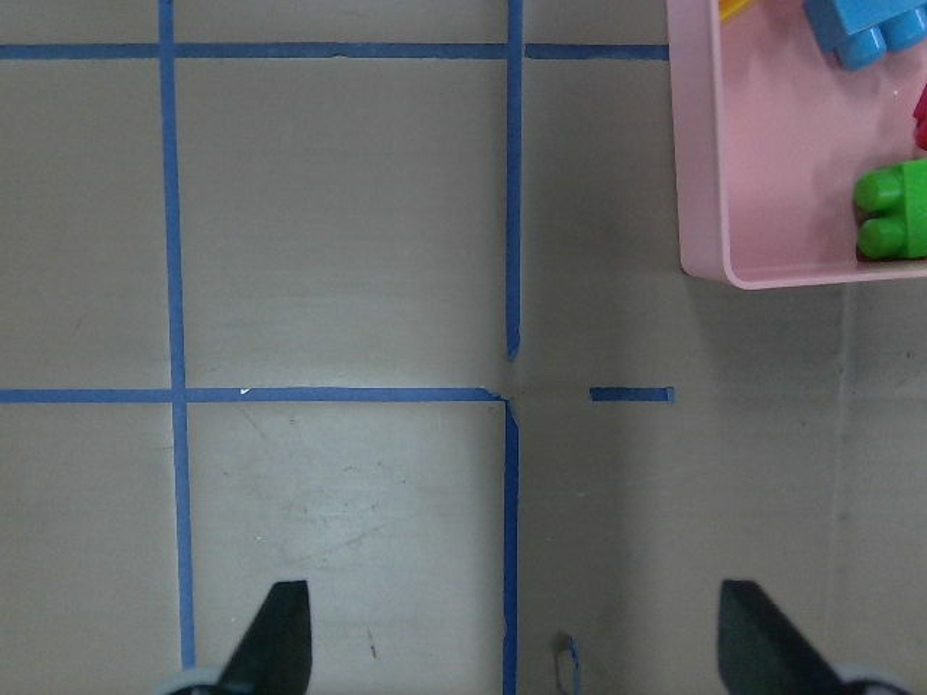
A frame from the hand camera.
To grasp the green block near (895, 210), the jaws have to slide right.
Seen from the camera, the green block near (895, 210) lies at a depth of 44.6 cm.
